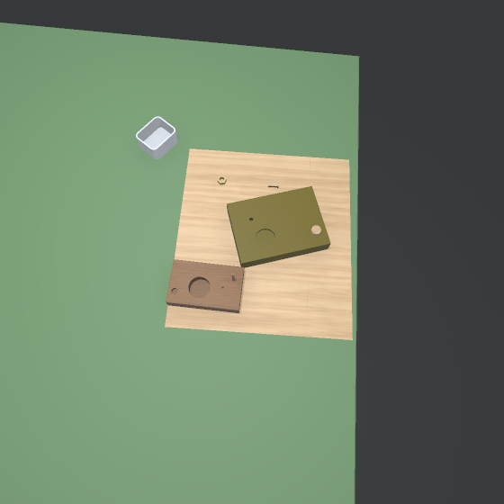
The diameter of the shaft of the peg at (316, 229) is 0.7 in.
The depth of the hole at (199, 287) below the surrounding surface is 0.8 in.
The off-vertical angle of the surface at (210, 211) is 90°.
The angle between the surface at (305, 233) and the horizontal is 0°.
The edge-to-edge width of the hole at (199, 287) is 1.5 in.
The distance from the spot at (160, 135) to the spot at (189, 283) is 13.3 in.
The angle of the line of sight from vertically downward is 19°.
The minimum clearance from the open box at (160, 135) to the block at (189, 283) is 9.1 in.
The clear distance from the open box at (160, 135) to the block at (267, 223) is 7.2 in.
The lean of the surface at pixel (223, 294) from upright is 89°.
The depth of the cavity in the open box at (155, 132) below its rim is 1.2 in.
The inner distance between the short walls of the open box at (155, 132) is 2.4 in.
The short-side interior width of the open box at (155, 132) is 2.0 in.
